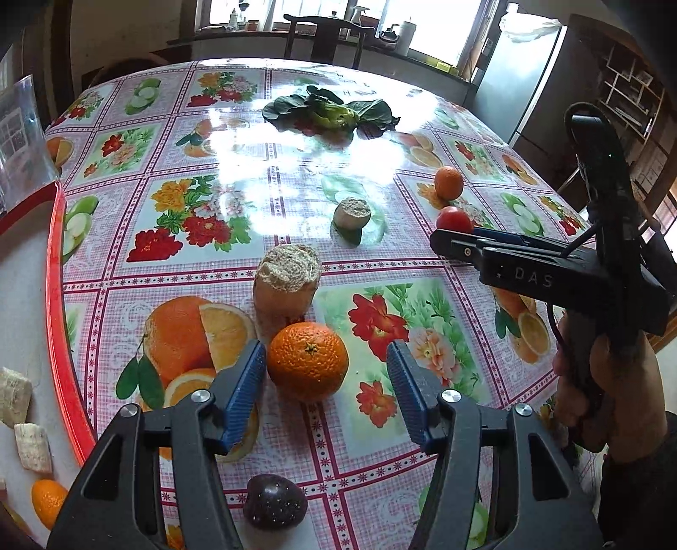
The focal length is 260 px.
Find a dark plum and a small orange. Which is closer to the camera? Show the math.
Dark plum: pixel (271, 489), depth: about 7.5 cm
Small orange: pixel (306, 354), depth: about 10.1 cm
Comparison: 7.5 < 10.1
Closer to the camera: dark plum
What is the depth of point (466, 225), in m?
0.190
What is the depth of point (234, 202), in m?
0.183
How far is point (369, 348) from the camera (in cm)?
13.9
